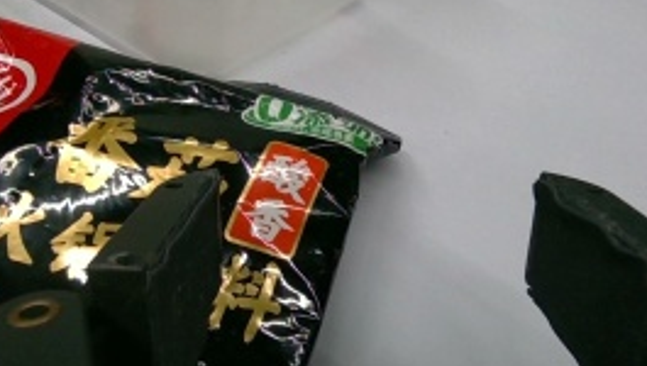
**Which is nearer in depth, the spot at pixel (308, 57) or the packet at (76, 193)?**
packet at (76, 193)

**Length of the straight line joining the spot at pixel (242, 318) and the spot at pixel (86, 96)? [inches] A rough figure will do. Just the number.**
3

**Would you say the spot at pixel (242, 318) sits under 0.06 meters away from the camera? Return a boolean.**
false

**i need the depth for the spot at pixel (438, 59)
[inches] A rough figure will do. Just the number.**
10

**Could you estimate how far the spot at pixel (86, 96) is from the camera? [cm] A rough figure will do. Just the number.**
15

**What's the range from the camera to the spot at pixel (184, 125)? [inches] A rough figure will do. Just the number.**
6

